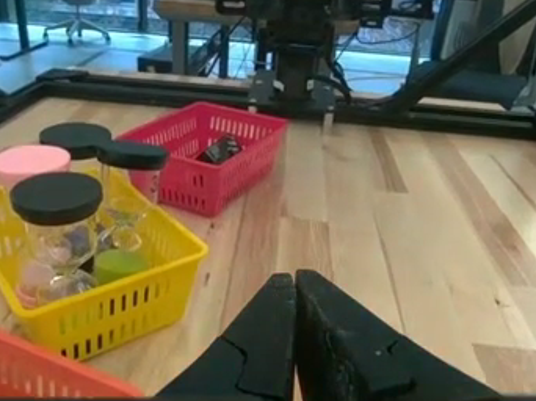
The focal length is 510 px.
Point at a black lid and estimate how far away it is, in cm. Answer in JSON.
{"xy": [57, 196], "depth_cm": 26.1}
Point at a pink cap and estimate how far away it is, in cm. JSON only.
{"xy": [22, 162], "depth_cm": 29.5}
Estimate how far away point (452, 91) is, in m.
2.230
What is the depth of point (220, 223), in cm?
45.0
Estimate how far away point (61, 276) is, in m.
0.277
